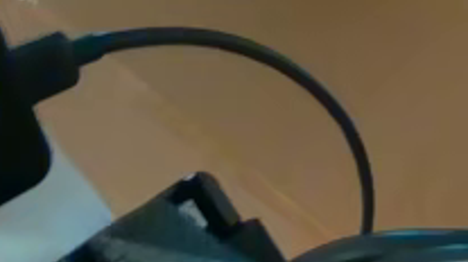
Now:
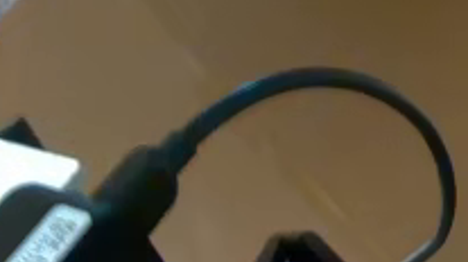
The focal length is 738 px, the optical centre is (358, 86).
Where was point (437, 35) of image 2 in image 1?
[371, 17]
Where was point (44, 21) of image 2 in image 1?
out of view
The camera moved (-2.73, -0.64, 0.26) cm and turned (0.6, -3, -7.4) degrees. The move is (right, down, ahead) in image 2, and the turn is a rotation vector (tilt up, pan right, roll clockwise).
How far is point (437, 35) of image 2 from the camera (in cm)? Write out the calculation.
Same point in image 1: (371, 17)
Lens distortion: small
Without the rotation = (371, 17) rotated by (-0.6, 3, 7.4) degrees = (418, 29)
Disparity in x = 418 - 437 = -19 px
Pixels from centre = 418 - 358 = 60 px
Depth = (focal length * move right - pixels from centre * move ahead) / disparity = (738 * (-2.73) - 60 * 0.26) / (-19) = (-2014.74 - 15.6) / (-19) = -2030.34 / (-19) = 106.9 cm
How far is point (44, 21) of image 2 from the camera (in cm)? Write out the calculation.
Same point in image 1: out of view, so can't triangulate
Estimated depth ~ 97.9 cm
